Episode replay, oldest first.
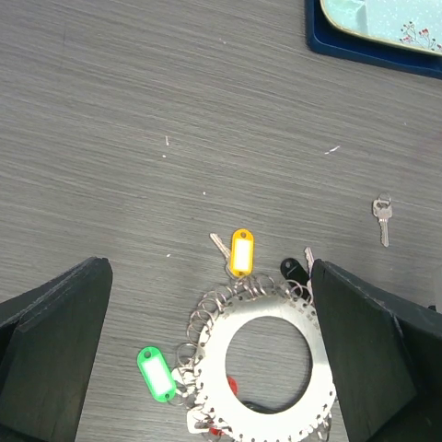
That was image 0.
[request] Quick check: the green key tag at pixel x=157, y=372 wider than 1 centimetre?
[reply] yes
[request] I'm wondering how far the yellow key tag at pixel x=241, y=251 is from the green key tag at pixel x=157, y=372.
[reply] Just about 13.4 centimetres.
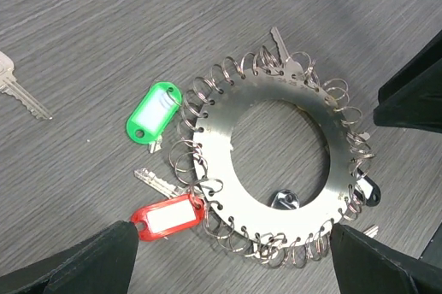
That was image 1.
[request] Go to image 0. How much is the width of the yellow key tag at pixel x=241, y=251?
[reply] Maybe 2.4 centimetres.
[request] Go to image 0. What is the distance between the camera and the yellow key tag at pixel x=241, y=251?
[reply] Its depth is about 35.3 centimetres.
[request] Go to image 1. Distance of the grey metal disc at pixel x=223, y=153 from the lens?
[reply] That's 23.9 centimetres.
